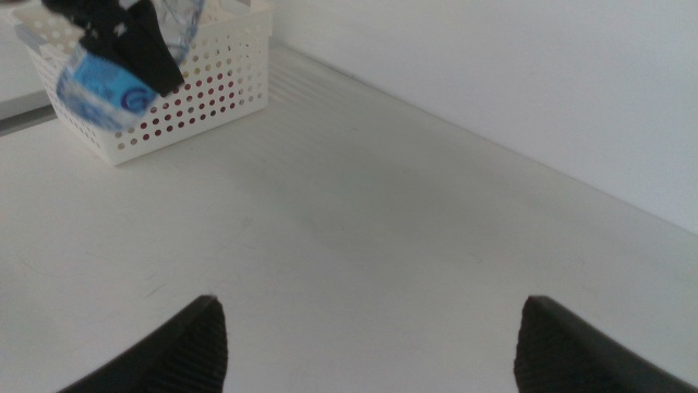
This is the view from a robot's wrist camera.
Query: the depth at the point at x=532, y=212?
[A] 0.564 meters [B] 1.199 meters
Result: [A]
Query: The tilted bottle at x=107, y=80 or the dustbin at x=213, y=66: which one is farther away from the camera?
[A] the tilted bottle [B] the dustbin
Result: [B]
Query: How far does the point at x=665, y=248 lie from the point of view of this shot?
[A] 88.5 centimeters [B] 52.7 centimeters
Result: [B]
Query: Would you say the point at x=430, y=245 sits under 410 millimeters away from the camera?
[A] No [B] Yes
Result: [A]
